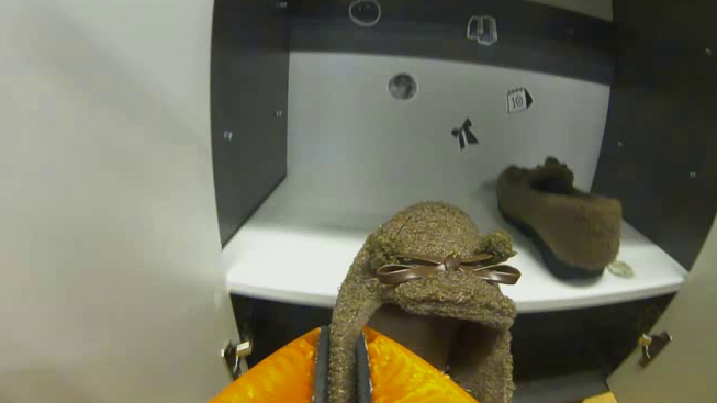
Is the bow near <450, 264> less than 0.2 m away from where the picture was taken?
Yes.

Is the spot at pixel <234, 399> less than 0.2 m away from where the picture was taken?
Yes.

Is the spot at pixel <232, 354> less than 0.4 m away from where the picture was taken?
Yes.

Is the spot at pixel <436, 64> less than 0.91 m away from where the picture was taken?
Yes.

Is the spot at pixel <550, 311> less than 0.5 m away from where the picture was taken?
Yes.

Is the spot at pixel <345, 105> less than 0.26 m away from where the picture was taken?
No.

